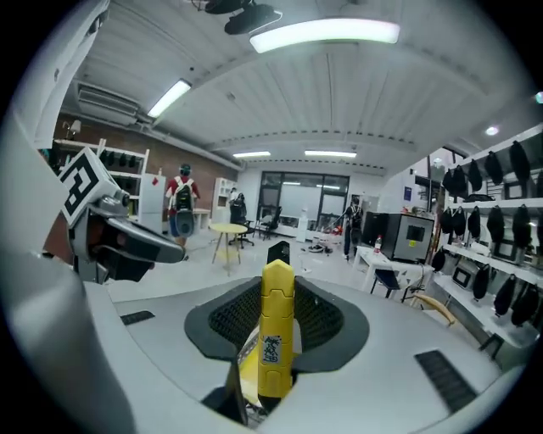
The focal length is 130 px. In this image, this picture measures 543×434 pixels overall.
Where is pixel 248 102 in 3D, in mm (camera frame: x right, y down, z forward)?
(-497, -1959, 1755)

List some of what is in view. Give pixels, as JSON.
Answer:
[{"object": "yellow utility knife", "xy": [275, 335]}]

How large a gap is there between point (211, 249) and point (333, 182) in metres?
4.202

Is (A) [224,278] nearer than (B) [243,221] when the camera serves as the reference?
Yes

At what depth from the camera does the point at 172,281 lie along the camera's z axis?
1.279 metres

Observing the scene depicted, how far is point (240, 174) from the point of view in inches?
203.78

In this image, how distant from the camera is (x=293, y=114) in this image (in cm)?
202.1

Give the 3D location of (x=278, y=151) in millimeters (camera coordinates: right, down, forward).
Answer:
(58, -2041, 3819)

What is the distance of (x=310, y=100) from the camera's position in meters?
1.579

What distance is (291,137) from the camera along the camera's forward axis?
8.713ft

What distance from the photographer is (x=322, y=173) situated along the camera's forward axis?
14.045ft

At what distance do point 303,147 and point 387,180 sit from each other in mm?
2987

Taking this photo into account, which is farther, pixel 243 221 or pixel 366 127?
pixel 243 221

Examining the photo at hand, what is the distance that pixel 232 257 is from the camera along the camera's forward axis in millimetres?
2390

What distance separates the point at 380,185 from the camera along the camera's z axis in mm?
3476

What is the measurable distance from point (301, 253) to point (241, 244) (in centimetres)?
153.7

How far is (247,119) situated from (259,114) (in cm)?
33.4
